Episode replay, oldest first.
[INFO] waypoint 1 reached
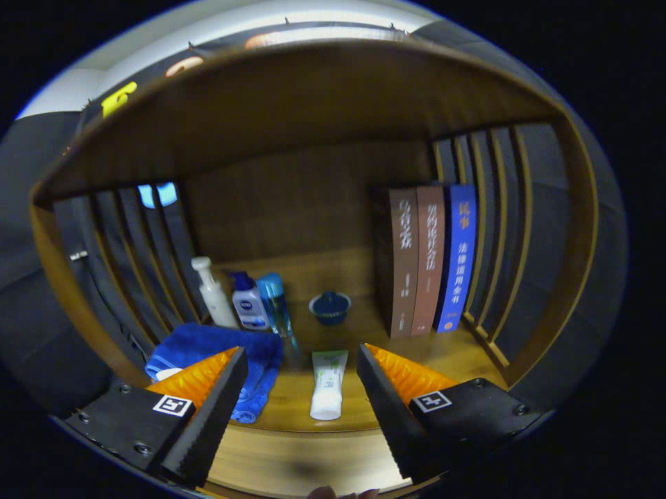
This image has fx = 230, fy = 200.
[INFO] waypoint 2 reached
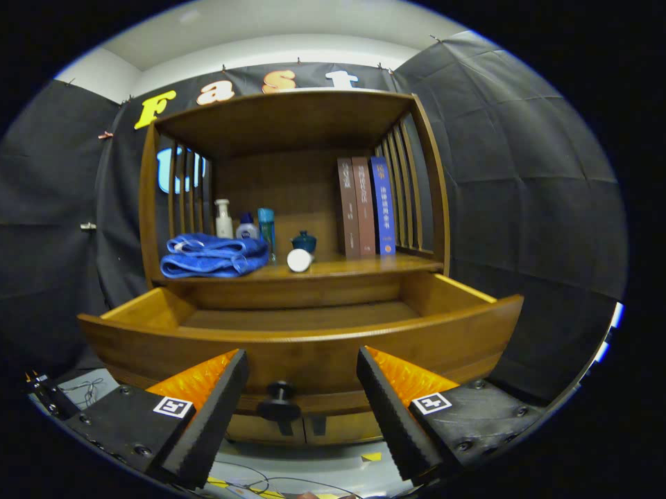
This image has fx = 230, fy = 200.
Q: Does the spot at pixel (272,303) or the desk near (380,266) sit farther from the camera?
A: the spot at pixel (272,303)
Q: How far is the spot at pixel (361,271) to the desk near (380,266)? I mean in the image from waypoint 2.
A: 0.052 m
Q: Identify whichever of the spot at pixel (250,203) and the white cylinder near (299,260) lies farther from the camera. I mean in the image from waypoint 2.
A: the spot at pixel (250,203)
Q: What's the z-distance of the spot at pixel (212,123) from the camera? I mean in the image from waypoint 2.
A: 0.371 m
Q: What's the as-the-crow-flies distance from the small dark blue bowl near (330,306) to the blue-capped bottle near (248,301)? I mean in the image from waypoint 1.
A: 0.146 m
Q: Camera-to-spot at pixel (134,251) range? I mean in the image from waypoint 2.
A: 0.834 m
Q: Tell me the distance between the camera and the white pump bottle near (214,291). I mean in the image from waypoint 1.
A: 0.347 m
